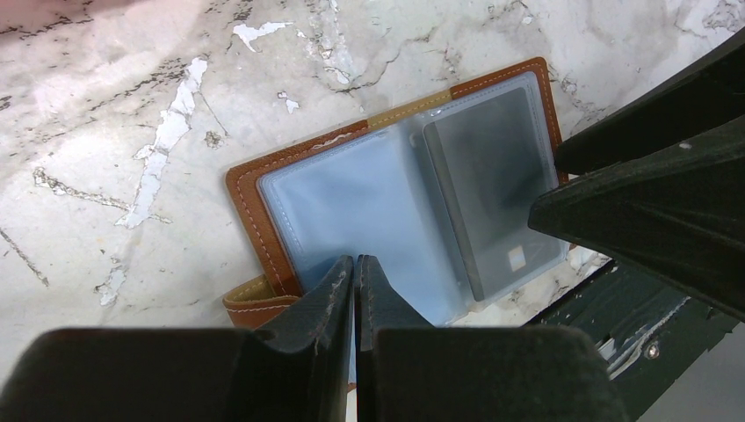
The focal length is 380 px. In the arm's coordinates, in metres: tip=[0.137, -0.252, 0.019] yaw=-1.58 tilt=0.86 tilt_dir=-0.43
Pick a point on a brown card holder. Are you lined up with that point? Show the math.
Brown card holder: at (255, 302)
Going straight down, the gripper lands at: (348, 258)
Gap right in the image ≈ -0.039 m
Gap up in the image ≈ -0.011 m
Image right, in the arm's axes = (cos(yaw), sin(yaw)) = (cos(-1.58), sin(-1.58)) = (-0.009, -1.000)
Image up, in the arm's axes = (-sin(yaw), cos(yaw)) = (1.000, -0.009)
Move = gap right · image right + gap up · image up = -0.039 · (-0.009, -1.000) + (-0.011) · (1.000, -0.009) = (-0.011, 0.039) m
New position = tip + move = (0.137, -0.252) + (-0.011, 0.039) = (0.126, -0.213) m
Length of the move = √((-0.011)² + 0.039²) = 0.041 m
Lined up (within 0.02 m)? 0.041 ≥ 0.02, so no
